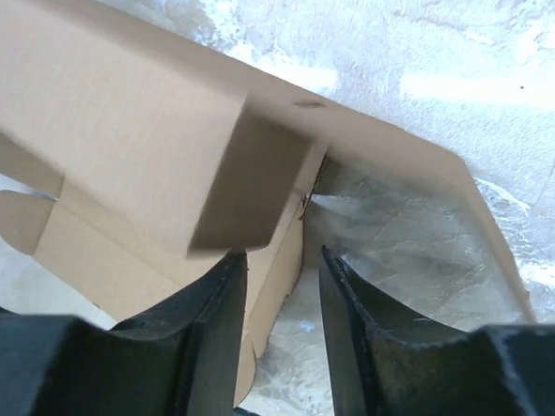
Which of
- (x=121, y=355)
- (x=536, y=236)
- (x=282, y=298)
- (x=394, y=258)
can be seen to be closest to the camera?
(x=121, y=355)

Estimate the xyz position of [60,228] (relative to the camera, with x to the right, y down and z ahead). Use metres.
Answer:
(-0.164, 0.016, 0.279)

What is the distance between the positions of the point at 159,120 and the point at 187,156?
0.01m

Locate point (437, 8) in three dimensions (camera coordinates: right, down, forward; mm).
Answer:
(70, -87, 160)

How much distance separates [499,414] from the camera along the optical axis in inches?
1.22

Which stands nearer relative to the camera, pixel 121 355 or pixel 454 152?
pixel 121 355

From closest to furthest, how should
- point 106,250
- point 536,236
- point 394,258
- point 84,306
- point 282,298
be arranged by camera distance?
point 536,236 → point 394,258 → point 282,298 → point 106,250 → point 84,306

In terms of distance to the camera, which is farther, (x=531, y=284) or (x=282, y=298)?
(x=282, y=298)

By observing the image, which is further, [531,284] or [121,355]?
[531,284]

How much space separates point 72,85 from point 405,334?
13.5cm

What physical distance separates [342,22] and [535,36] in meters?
0.08

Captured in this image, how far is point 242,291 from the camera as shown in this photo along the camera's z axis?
0.461 ft

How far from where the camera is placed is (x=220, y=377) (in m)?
0.09

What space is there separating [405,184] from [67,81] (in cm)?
14.8

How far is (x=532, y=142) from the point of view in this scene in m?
0.15

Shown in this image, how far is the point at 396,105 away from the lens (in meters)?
0.17

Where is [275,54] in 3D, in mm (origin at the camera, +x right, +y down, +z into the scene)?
(-1, -80, 193)

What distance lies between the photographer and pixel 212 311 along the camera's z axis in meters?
0.09

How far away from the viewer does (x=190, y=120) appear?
0.10 m

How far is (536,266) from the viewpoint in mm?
159

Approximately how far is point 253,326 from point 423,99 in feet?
0.52

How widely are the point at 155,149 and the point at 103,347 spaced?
0.256 feet

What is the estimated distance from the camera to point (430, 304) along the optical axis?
0.592 feet
